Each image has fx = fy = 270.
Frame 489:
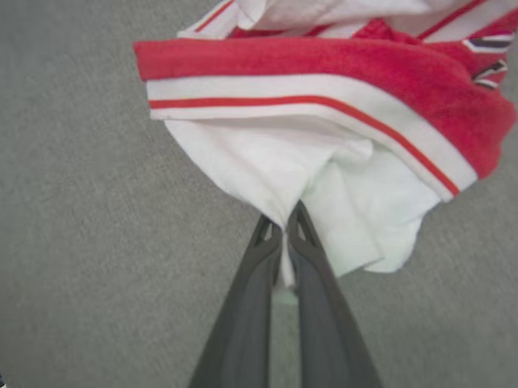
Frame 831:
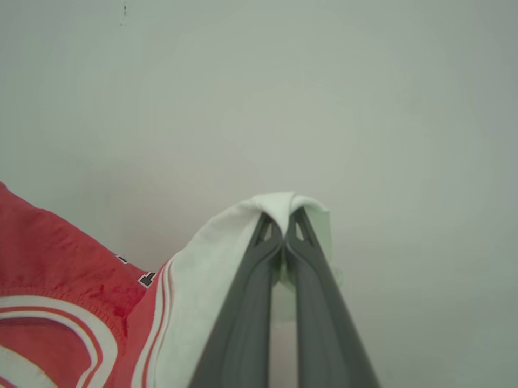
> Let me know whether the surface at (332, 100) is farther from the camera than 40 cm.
No.
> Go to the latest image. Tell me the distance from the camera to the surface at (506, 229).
About 24.6 cm.
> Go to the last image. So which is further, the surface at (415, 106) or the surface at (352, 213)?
The surface at (352, 213).
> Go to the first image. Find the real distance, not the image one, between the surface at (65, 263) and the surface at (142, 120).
About 9.1 cm.
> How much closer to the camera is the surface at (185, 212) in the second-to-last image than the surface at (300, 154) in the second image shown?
15.5 cm.
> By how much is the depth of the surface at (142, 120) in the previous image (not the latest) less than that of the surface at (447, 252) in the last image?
11.8 cm.
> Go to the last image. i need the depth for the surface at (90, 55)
About 37.0 cm.
